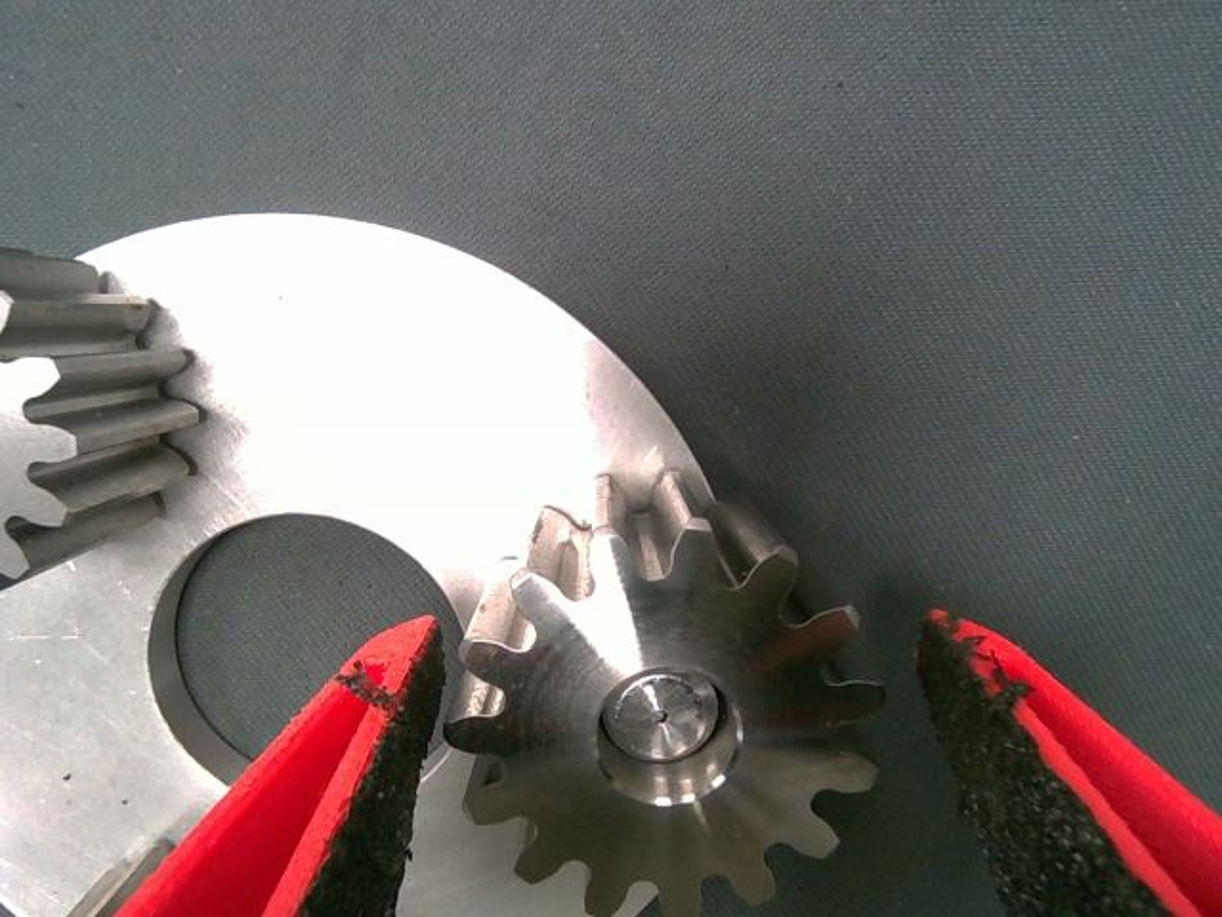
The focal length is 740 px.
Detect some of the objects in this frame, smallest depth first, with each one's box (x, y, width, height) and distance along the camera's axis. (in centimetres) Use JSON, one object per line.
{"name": "metal gear", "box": [447, 472, 435, 445], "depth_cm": 8.6}
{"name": "round silver metal plate", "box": [603, 672, 117, 90], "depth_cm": 8.7}
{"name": "metal gear", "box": [0, 250, 199, 336], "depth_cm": 8.8}
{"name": "round silver metal plate", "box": [0, 214, 706, 703], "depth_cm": 10.8}

